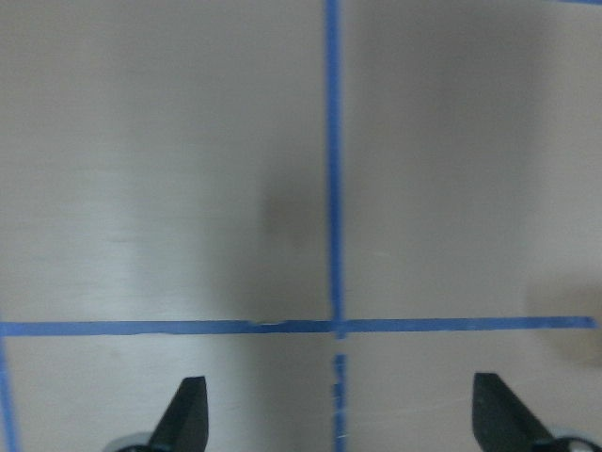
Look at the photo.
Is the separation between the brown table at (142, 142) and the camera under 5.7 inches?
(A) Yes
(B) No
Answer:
B
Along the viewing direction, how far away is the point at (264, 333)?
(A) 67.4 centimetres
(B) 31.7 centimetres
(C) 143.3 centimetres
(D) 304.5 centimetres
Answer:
B
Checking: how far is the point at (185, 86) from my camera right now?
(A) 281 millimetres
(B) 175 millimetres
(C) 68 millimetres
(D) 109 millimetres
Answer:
A
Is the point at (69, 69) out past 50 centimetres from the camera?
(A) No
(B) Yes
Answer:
A
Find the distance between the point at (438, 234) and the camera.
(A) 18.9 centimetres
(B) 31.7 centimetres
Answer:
B
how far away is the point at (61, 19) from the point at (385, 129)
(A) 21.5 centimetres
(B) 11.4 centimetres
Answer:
A
